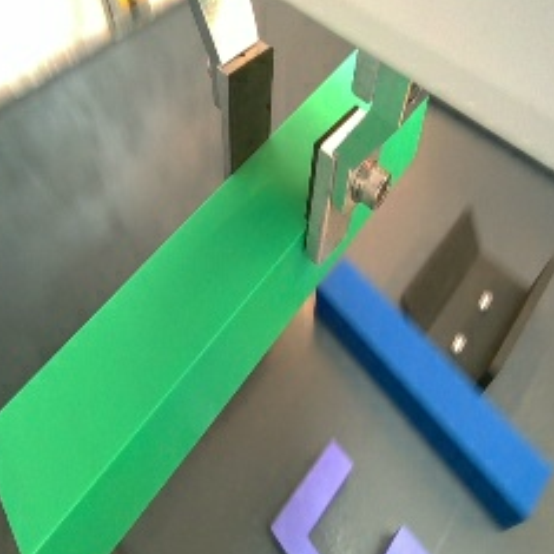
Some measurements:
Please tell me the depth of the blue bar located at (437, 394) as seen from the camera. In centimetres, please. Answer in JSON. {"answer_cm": 29.5}
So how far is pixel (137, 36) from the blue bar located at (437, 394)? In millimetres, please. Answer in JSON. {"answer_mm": 357}
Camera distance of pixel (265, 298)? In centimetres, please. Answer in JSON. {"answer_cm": 14.6}
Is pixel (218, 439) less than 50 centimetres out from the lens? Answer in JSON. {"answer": true}
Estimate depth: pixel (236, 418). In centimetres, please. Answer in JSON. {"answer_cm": 32.5}
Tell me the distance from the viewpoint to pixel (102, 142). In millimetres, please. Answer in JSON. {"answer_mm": 325}
